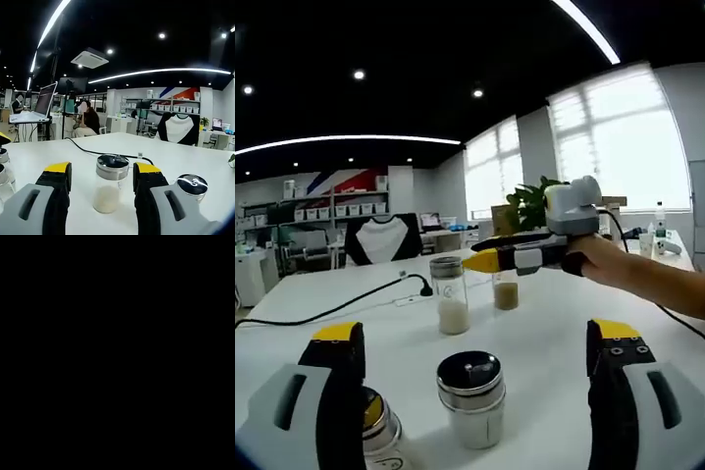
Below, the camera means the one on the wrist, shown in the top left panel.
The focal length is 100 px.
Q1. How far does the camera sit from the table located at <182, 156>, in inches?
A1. Approx. 18.2in.

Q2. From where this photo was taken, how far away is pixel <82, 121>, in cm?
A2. Approx. 198.1cm.

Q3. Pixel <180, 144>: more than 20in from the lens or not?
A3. Yes.

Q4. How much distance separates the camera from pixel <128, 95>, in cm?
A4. Approx. 555.8cm.

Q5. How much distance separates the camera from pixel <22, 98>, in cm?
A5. Approx. 227.8cm.

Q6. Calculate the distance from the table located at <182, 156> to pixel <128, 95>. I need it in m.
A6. Approx. 5.298m.

